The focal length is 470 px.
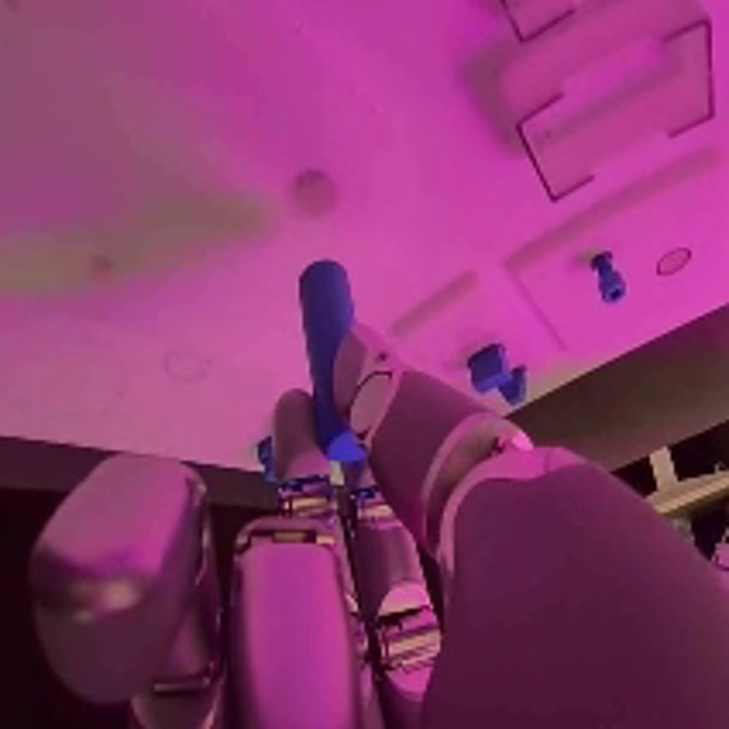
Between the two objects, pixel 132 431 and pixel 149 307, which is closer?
pixel 149 307

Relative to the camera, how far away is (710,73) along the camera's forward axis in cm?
12.0

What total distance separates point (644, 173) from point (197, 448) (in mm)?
283

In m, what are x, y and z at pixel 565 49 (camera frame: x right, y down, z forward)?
(0.053, -0.079, 0.124)

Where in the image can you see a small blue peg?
[324,311]

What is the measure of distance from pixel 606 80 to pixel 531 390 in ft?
0.766

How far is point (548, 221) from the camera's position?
0.205 meters

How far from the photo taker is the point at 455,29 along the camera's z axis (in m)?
0.133

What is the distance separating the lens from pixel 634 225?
0.200 meters

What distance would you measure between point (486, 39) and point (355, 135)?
1.91 inches

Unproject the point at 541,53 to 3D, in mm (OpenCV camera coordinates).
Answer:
(47, -78, 128)

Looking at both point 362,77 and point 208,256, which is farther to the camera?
point 208,256

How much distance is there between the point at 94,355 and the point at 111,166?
0.088 metres

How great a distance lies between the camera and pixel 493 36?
5.36 inches

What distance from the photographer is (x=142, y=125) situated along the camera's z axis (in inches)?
5.30

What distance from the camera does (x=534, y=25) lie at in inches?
4.74

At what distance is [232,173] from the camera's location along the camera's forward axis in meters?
0.158

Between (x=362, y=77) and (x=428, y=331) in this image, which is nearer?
(x=362, y=77)
